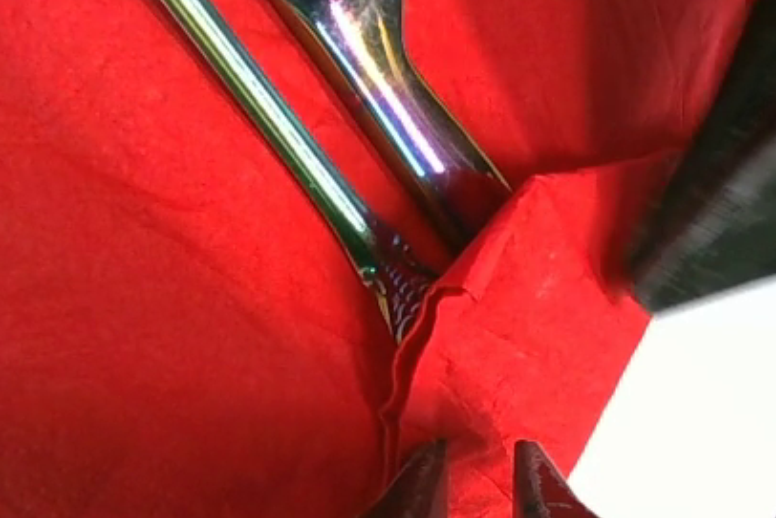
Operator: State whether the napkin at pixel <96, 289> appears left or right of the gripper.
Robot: left
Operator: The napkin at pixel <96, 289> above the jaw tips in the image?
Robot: yes
